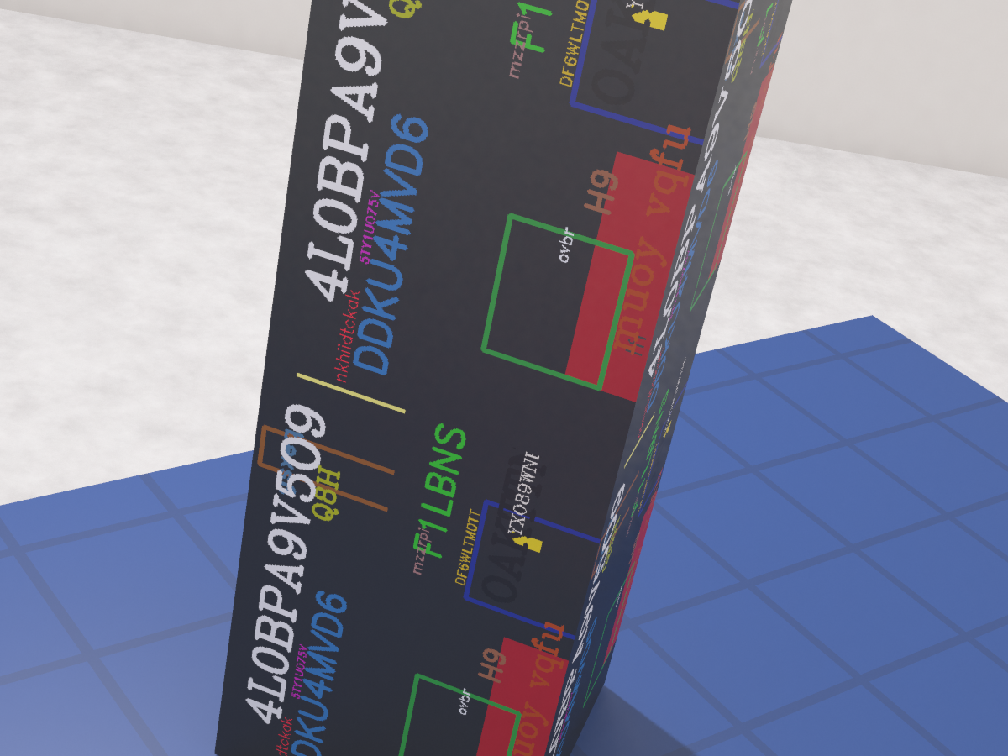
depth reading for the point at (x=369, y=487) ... 0.31 meters
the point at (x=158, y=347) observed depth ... 2.09 meters
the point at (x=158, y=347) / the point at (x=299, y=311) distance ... 1.84 meters
